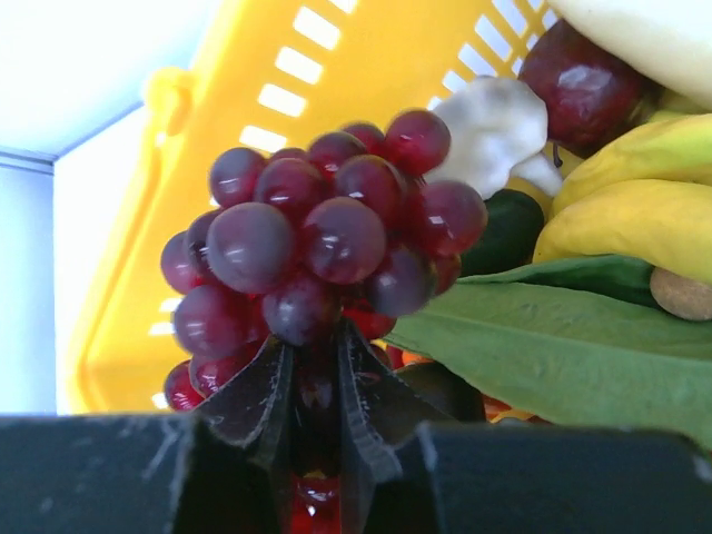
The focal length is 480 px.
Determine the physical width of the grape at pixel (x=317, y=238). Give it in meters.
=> 0.020 m
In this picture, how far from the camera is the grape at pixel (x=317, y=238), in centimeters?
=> 11.5 cm
